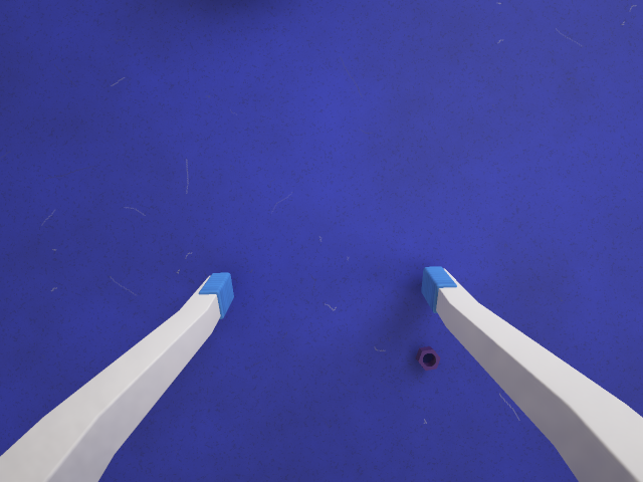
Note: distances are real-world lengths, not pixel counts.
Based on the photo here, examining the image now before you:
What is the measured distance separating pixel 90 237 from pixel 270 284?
0.097 m

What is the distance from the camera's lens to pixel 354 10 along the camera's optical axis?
0.161m

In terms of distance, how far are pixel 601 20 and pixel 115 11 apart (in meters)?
0.256

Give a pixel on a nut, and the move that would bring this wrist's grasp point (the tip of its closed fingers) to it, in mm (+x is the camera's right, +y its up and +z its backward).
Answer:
[434, 357], offset (54, -37, 1)

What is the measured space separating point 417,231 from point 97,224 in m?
0.165

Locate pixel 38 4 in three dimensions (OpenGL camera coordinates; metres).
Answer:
(-0.151, 0.126, -0.163)

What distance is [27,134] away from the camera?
16.1cm

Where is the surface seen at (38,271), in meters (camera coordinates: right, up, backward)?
(-0.146, -0.016, -0.158)

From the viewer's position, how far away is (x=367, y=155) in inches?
6.25

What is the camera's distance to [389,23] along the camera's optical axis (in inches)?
6.34

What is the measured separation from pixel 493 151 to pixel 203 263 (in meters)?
0.161

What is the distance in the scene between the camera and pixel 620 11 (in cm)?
16.0

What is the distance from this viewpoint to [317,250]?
0.516 feet

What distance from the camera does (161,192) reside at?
159mm

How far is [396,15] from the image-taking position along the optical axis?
0.161 meters
